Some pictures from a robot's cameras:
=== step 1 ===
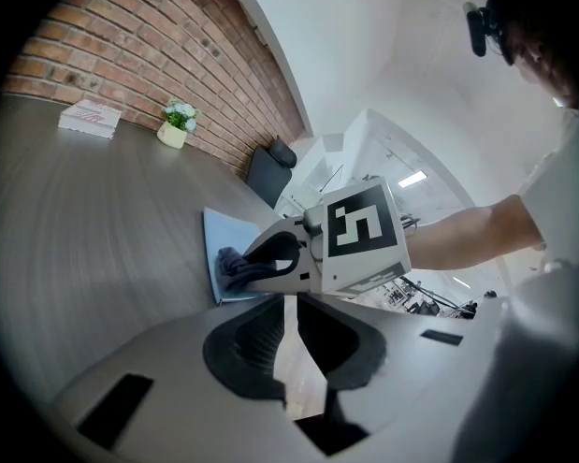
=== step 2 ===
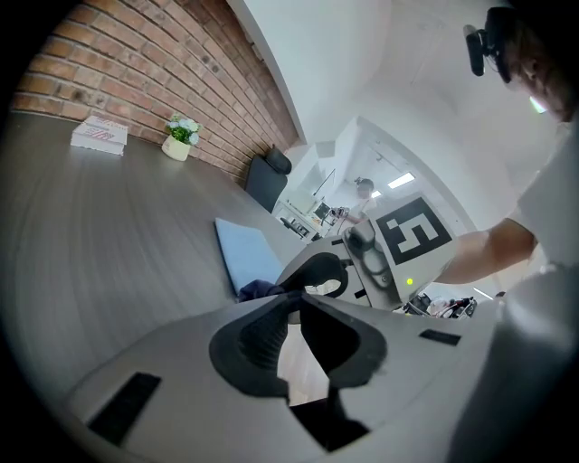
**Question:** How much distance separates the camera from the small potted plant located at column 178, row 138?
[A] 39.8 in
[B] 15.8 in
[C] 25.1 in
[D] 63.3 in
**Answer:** B

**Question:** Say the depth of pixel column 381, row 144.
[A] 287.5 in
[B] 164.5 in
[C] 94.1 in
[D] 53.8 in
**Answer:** C

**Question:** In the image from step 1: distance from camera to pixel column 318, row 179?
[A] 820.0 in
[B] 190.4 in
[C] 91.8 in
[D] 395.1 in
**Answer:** C

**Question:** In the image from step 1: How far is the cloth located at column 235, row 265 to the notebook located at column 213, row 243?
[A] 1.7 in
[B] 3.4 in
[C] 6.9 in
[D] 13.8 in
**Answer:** B

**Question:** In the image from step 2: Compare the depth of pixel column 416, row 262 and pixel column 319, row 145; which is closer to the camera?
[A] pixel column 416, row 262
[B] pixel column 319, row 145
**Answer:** A

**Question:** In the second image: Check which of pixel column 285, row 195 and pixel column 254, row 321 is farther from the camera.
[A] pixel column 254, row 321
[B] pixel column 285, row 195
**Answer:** B

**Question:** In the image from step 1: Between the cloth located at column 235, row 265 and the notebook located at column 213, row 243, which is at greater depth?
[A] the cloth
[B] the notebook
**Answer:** B

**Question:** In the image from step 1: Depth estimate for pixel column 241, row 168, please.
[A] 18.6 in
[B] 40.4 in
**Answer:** B

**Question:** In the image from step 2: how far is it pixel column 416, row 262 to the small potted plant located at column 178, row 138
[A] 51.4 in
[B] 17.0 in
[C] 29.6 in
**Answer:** C

